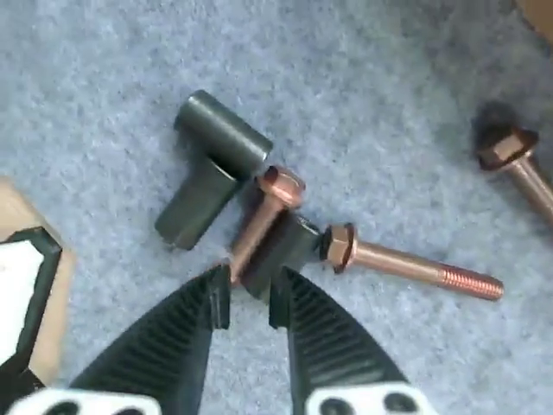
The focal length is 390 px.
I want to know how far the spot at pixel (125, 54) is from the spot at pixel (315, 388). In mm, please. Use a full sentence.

The actual distance between the spot at pixel (125, 54) and the spot at pixel (315, 388) is close to 130 millimetres.

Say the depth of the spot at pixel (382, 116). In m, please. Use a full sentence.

The camera is separated from the spot at pixel (382, 116) by 0.149 metres.

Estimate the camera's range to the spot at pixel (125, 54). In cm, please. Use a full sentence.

The distance from the camera to the spot at pixel (125, 54) is 14.6 centimetres.

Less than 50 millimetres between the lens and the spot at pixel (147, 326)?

no

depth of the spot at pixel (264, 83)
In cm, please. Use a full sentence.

Relative to the camera, the spot at pixel (264, 83) sits at a depth of 14.8 centimetres.

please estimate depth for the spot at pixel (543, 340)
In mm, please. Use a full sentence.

The distance from the camera to the spot at pixel (543, 340) is 161 millimetres.

